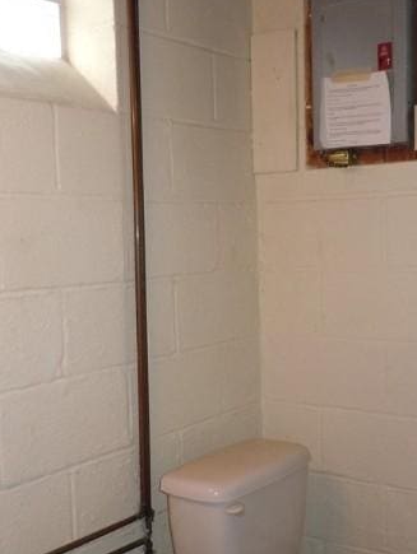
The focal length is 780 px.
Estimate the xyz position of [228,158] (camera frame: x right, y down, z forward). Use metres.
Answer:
(0.06, -0.37, 2.45)

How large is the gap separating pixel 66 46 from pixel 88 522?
1256 millimetres

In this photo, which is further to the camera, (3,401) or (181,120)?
(181,120)

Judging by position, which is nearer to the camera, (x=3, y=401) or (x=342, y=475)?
(x=3, y=401)

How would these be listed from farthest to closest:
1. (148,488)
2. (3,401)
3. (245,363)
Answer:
(245,363) → (148,488) → (3,401)

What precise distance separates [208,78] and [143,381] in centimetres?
93

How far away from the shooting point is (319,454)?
2463mm

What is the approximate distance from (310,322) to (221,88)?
0.77 metres

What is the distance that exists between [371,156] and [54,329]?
42.1 inches

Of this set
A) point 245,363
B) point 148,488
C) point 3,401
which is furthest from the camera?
point 245,363

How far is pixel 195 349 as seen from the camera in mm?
2312

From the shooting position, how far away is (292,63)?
2461 millimetres

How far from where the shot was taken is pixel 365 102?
2246 millimetres

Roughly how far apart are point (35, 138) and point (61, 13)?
49 cm

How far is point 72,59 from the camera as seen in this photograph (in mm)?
2136

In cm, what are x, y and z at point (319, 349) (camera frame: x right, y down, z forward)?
(35, 23, 244)

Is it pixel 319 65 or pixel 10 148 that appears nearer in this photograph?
pixel 10 148

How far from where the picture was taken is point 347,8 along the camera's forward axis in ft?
7.43

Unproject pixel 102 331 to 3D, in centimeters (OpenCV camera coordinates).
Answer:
(-27, 14, 201)

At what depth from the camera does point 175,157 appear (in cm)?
225

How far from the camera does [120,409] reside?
2.06 m

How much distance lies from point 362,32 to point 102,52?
739 mm

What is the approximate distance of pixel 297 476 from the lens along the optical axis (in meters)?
2.19
